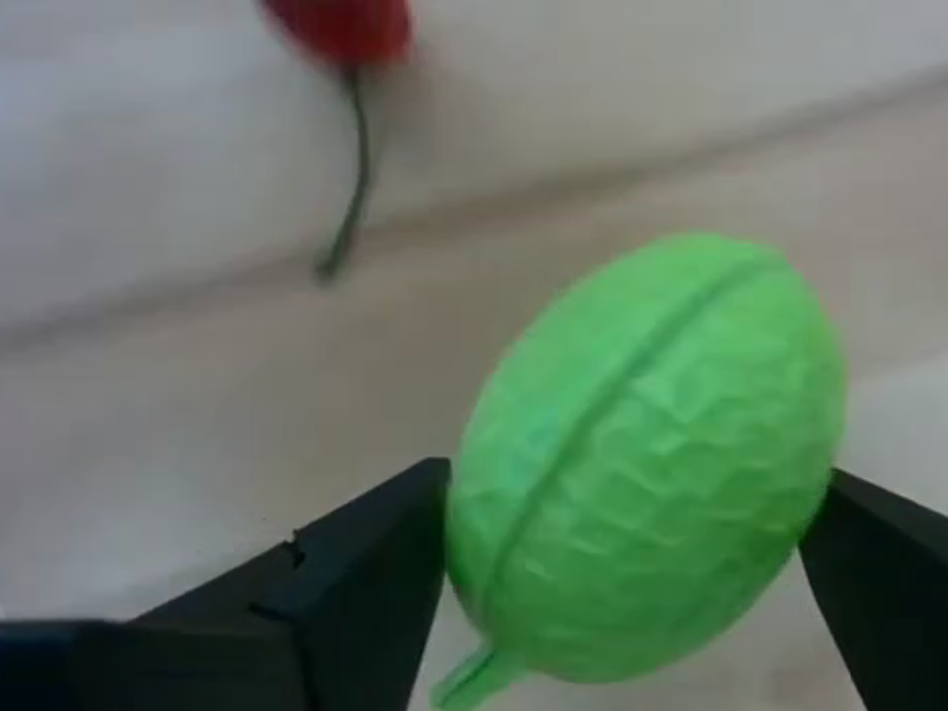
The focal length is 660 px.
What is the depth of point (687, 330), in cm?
8.0
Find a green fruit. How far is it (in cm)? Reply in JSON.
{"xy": [654, 427], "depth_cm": 7.8}
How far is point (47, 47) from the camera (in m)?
0.102
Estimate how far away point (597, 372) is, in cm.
8.0
